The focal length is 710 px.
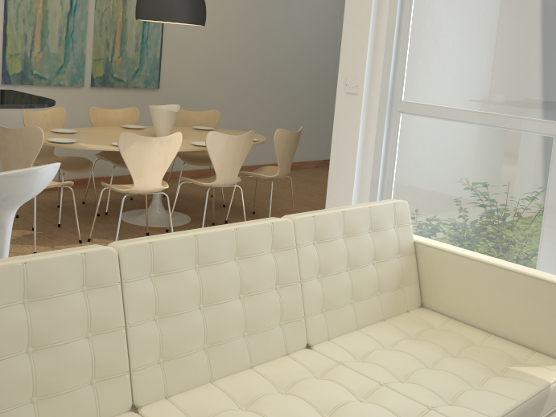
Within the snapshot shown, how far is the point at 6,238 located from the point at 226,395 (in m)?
1.28

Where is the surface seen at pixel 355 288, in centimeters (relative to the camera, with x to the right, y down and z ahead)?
(32, 33, 301)

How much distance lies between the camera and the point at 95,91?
7108 millimetres

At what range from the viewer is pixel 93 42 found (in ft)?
22.8

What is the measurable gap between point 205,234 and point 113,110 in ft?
14.7

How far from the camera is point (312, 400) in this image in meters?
2.40

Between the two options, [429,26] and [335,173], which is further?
[335,173]

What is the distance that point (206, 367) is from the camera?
2.44 m

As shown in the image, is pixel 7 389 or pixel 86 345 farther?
pixel 86 345

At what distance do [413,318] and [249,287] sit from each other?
0.93 metres

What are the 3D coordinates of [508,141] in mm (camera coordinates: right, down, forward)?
(1493, -436, 4558)

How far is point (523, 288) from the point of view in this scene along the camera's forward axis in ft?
9.76

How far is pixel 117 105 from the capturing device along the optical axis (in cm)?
733

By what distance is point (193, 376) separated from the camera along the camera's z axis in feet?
7.88

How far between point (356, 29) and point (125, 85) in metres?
3.07

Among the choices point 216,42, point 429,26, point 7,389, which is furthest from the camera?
point 216,42

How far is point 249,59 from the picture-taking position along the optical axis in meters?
8.45

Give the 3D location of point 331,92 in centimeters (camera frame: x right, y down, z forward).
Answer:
(73, -159, 965)

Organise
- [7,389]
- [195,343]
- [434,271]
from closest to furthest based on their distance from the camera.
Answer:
1. [7,389]
2. [195,343]
3. [434,271]

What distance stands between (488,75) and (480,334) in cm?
214

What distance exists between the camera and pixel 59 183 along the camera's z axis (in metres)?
5.12

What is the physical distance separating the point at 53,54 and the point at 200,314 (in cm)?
497

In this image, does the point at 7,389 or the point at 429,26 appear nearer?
the point at 7,389
